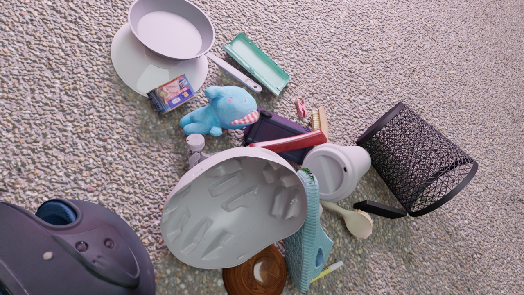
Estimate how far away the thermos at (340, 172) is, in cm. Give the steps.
Edges: (301, 166), (370, 166)
Physical size parallel to the image plane ≈ 16.8 cm
Size in pixels = 370 - 301 = 69 px
Focal length ≈ 380 px
Depth = focal length * physical size / size in pixels = 380 * 16.8 / 69 = 92.5 cm
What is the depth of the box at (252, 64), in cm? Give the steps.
Edges: (232, 40), (284, 87)
Physical size parallel to the image plane ≈ 18.4 cm
Size in pixels = sqrt((284 - 232)^2 + (87 - 40)^2) = 70 px
Depth = focal length * physical size / size in pixels = 380 * 18.4 / 70 = 99.9 cm
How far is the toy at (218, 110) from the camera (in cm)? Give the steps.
Edges: (180, 119), (258, 119)
Physical size parallel to the image plane ≈ 17.6 cm
Size in pixels = 258 - 180 = 78 px
Depth = focal length * physical size / size in pixels = 380 * 17.6 / 78 = 85.7 cm
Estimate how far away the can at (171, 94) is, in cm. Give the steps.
Edges: (152, 104), (190, 84)
Physical size parallel to the image plane ≈ 9.7 cm
Size in pixels = sqrt((190 - 152)^2 + (104 - 84)^2) = 43 px
Depth = focal length * physical size / size in pixels = 380 * 9.7 / 43 = 85.7 cm
